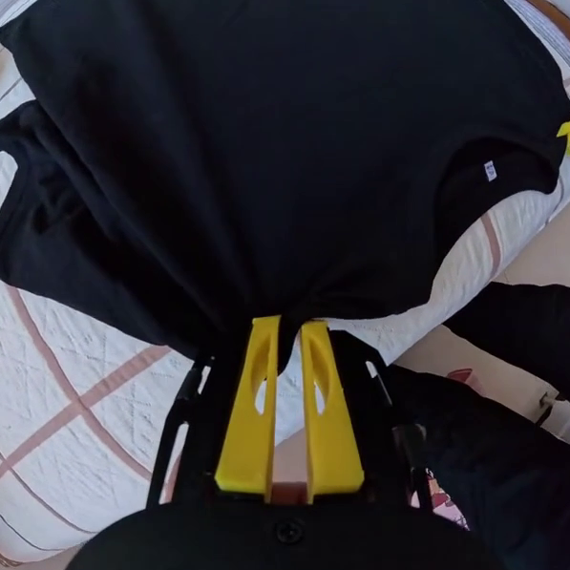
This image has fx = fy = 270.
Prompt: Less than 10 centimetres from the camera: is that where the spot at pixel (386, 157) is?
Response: No

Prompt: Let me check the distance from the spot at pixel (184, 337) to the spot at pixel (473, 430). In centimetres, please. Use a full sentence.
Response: The segment joining the spot at pixel (184, 337) and the spot at pixel (473, 430) has a length of 38.7 centimetres.

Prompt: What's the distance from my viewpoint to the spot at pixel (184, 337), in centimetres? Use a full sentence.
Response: From the viewpoint of this photo, the spot at pixel (184, 337) is 17.9 centimetres away.

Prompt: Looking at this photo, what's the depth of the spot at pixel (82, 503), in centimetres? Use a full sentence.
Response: The range from the camera to the spot at pixel (82, 503) is 19.7 centimetres.

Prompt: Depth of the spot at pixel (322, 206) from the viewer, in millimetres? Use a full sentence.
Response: Looking through the camera, the spot at pixel (322, 206) is about 196 millimetres away.

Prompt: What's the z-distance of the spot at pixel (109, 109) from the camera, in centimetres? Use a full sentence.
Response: In camera coordinates, the spot at pixel (109, 109) has a depth of 16.7 centimetres.

